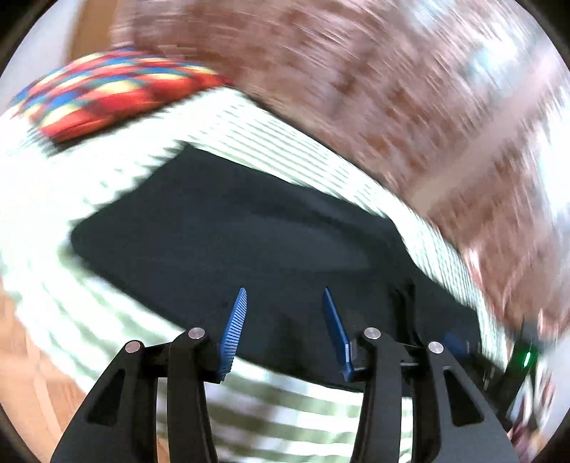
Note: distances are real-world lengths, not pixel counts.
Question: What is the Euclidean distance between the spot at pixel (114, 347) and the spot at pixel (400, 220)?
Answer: 51.5 cm

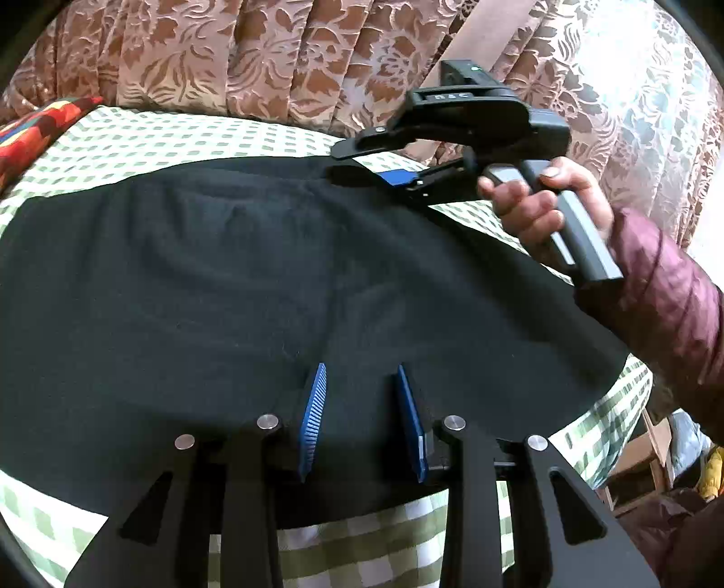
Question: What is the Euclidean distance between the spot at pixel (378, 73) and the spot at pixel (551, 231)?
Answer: 38.0 cm

